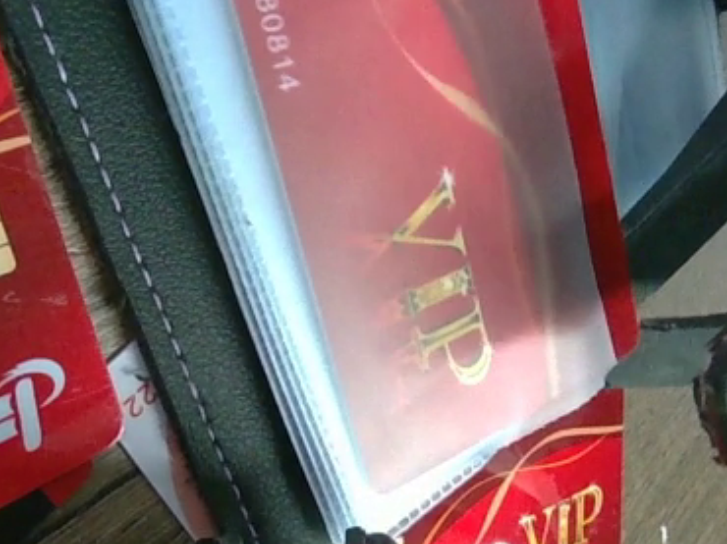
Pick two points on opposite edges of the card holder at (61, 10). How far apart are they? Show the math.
True size ≈ 1.3 cm
Opposite edges: (92, 220), (193, 181)
Size in the image = √((193 − 92)² + (220 − 181)²) = 108 px
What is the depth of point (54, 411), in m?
0.084
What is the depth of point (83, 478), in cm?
8.7
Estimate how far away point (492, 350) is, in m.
0.111
